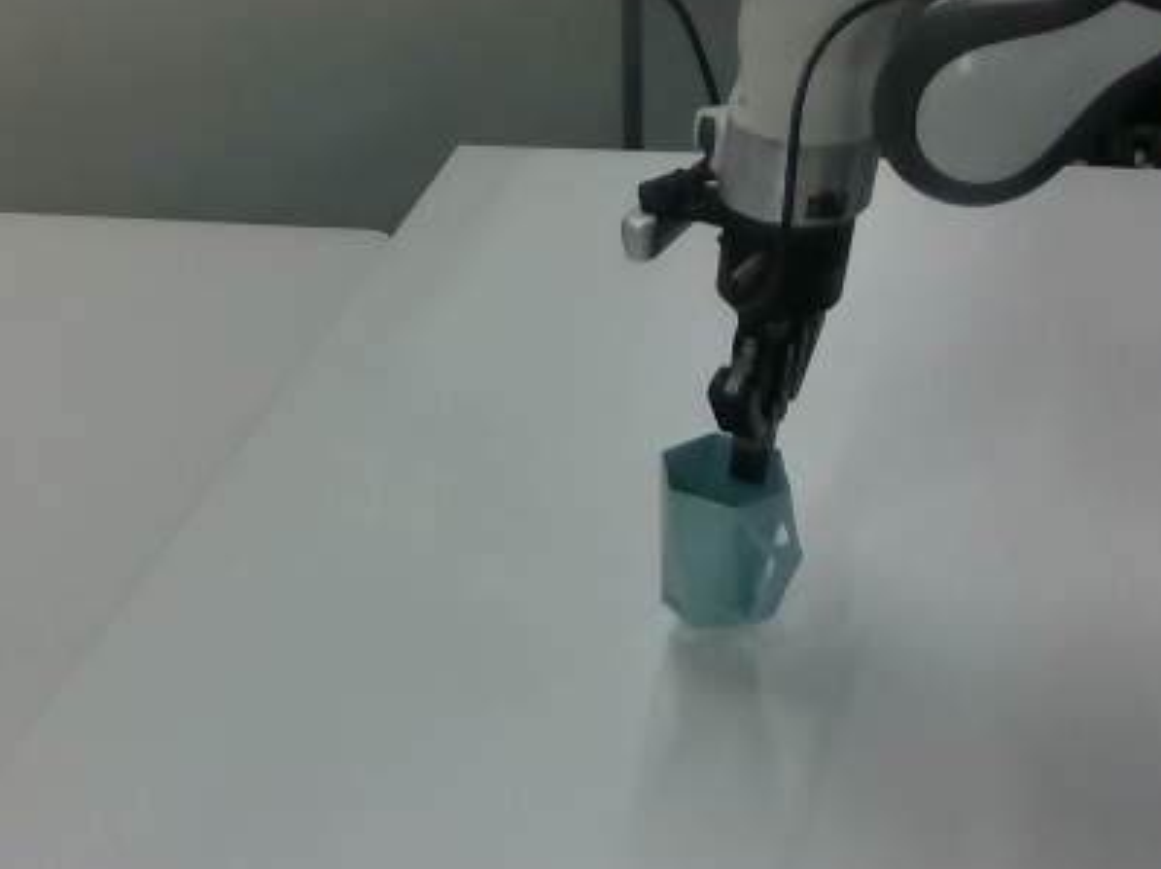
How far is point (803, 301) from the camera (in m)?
1.033
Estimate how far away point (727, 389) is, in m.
1.052
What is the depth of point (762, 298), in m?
1.036
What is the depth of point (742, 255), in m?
1.031
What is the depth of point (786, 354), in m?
1.067
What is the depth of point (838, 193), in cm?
98.8
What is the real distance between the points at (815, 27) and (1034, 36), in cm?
12.9
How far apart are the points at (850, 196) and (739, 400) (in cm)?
13.3
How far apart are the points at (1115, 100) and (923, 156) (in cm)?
8.9
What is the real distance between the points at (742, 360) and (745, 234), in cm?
7.4
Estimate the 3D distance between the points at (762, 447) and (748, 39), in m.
0.262
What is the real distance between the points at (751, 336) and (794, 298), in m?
0.035
